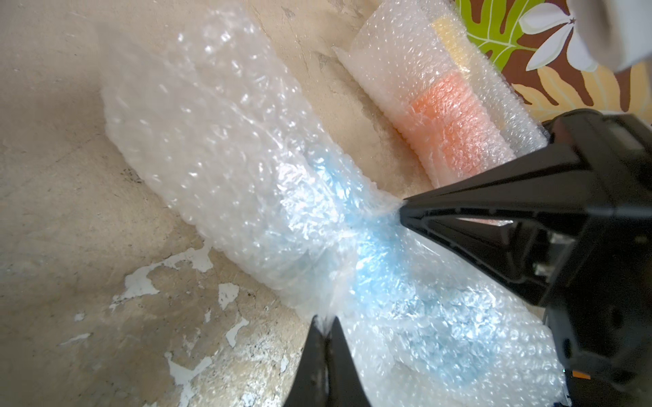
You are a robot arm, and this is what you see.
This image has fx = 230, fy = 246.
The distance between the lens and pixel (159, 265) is 14.0cm.
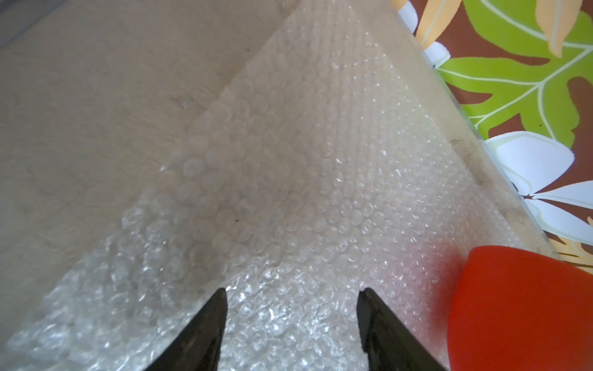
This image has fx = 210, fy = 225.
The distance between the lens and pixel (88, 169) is 8.7cm.
